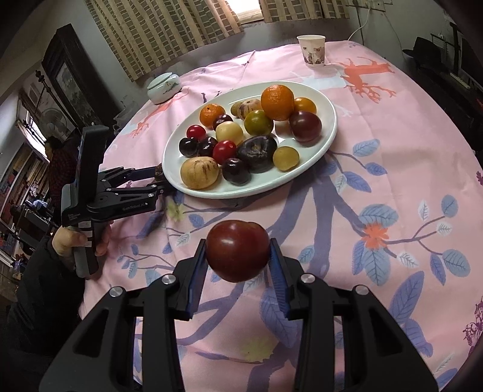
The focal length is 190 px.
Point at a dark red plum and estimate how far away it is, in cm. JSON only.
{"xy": [238, 250], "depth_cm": 9.6}
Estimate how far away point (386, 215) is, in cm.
13.4
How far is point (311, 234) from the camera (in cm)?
15.8
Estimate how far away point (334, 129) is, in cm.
17.3
